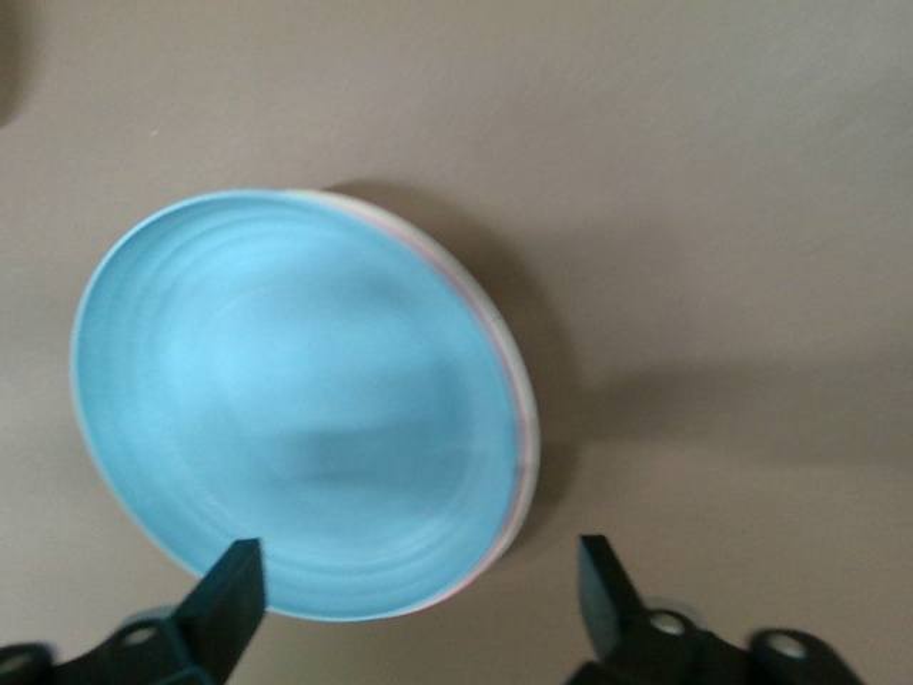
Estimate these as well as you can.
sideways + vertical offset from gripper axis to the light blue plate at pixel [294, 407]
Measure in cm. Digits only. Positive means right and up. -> [-6.4, 2.0]
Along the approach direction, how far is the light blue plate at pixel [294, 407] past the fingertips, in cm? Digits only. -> 9.3
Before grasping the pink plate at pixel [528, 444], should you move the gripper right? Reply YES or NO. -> YES.
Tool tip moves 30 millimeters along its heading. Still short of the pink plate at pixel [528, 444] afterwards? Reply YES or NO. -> YES.
